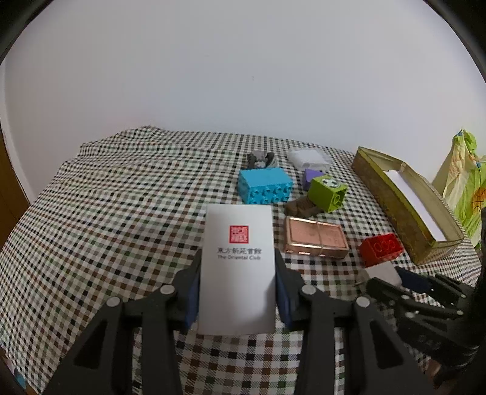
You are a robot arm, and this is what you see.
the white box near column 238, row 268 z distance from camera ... 9.8 cm
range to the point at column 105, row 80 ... 30.3 cm
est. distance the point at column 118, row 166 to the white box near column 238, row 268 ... 32.0 cm
